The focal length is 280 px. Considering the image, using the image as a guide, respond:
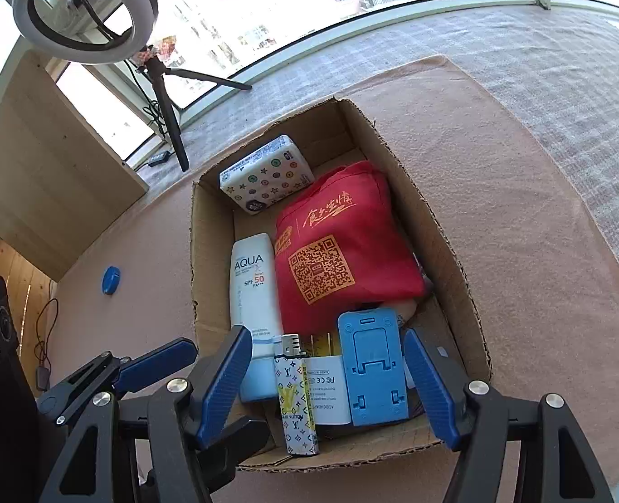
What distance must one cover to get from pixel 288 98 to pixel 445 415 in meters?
0.425

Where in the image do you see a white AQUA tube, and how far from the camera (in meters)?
(253,288), 0.215 meters

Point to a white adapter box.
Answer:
(326, 392)

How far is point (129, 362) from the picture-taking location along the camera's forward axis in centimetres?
13.2

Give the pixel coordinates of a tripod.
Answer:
(85, 11)

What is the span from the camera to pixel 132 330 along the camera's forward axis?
0.323 metres

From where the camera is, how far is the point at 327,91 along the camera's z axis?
1.129ft

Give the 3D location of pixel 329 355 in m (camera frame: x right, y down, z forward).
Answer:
(0.013, 0.069, 0.177)

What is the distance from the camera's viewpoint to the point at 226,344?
0.100m

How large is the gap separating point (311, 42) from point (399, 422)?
0.568 m

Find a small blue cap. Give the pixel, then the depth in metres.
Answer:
[111,280], 0.377 metres

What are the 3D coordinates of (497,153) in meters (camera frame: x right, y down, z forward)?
(0.170, -0.091, 0.203)

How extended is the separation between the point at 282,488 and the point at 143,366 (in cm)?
15.0

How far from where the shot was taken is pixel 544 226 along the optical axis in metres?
0.163

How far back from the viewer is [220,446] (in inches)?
3.22

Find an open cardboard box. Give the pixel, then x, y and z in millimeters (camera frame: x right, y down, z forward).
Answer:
(439,233), at (69, -10, 139)

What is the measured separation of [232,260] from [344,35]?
0.447 meters

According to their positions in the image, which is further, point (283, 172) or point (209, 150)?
point (209, 150)

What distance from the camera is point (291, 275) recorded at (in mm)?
185

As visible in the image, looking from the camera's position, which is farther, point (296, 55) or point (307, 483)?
point (296, 55)

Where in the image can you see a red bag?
[339, 238]

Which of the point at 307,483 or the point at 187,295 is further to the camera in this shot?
the point at 187,295

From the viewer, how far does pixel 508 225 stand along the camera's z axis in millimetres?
178
